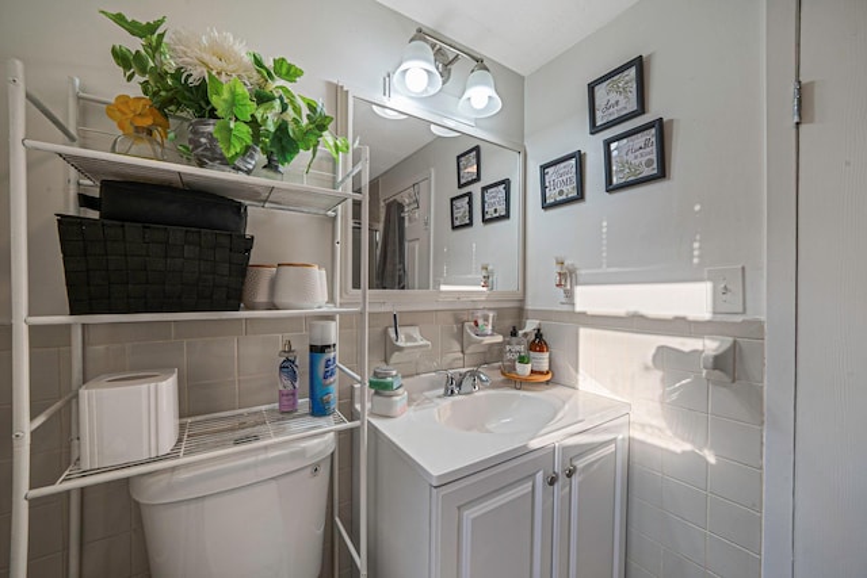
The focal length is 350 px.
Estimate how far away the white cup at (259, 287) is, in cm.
78.5
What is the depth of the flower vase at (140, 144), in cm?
68.4
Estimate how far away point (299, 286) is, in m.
0.783
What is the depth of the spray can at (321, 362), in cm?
90.1
